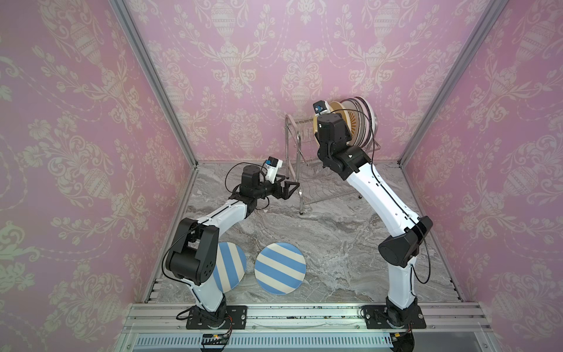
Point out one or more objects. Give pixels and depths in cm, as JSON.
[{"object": "aluminium base rail frame", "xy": [291, 326], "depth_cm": 74.3}]
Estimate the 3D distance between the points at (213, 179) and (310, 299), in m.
0.752
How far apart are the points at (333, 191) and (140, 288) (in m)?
0.915
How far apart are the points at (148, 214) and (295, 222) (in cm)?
61.3
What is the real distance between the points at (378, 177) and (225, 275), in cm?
67.1
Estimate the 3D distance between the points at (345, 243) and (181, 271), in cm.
66.5
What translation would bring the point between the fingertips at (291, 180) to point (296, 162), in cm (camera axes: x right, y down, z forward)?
1.9, -7.2, -1.9
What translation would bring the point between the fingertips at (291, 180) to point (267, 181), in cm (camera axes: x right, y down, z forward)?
-9.1, 0.3, -7.3
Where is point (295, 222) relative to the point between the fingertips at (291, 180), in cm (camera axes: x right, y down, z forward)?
1.9, 18.8, 11.9
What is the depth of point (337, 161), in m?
0.544
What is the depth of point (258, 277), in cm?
83.7
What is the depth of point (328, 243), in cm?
93.1
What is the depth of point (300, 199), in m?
0.944
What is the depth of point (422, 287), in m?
0.818
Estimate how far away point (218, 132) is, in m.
1.120
